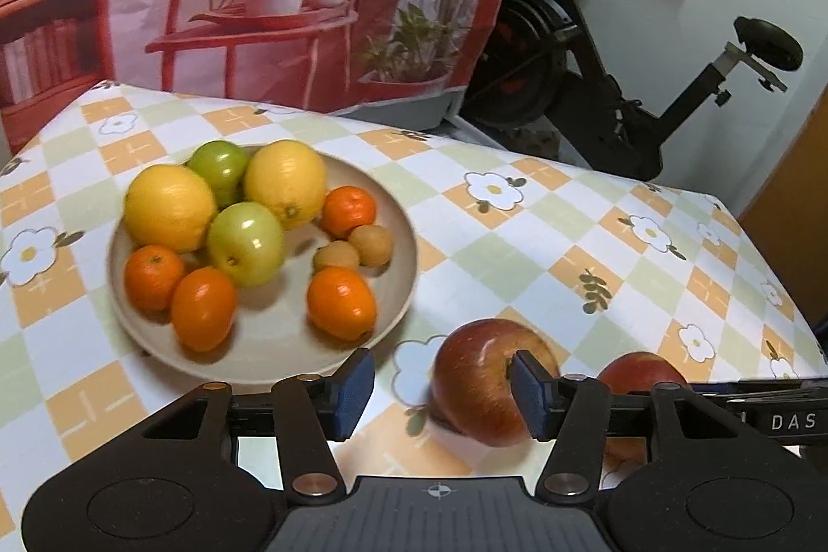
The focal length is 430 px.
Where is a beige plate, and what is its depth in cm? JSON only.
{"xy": [272, 344], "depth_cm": 22.0}
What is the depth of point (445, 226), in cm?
33.8
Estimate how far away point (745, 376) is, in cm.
30.5
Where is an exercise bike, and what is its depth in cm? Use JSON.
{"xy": [523, 81], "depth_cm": 127.1}
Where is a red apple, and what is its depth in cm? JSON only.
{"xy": [472, 394], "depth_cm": 18.4}
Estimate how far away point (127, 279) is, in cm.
18.7
